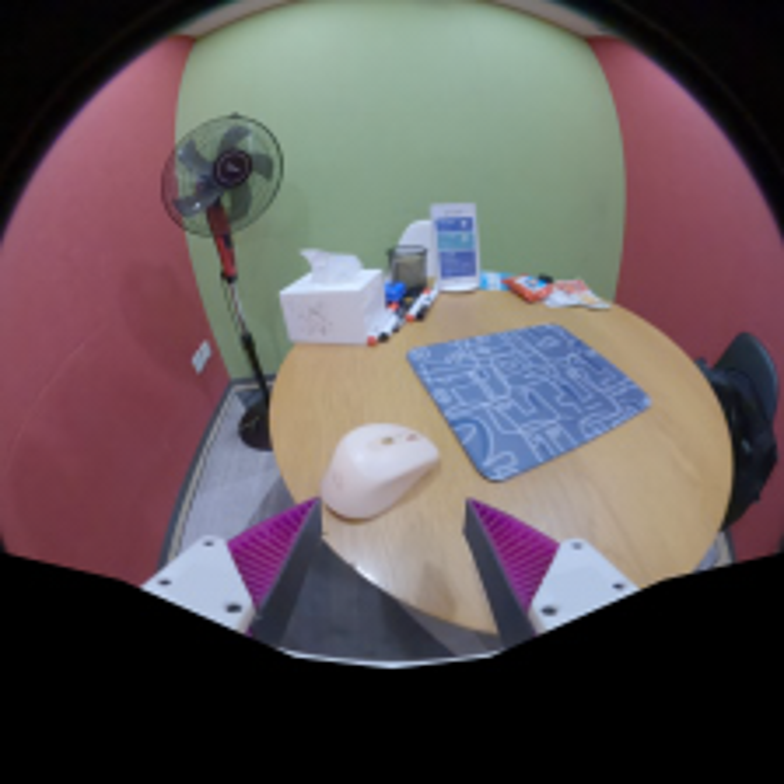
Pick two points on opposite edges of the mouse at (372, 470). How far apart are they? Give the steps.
Actual span ≈ 7.2 cm
Edge pixels: (341, 439), (400, 498)
Span in pixels = √((400 − 341)² + (498 − 439)²) = 83 px
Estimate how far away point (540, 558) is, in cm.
9.1
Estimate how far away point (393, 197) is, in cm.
116.8
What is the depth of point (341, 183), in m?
1.101
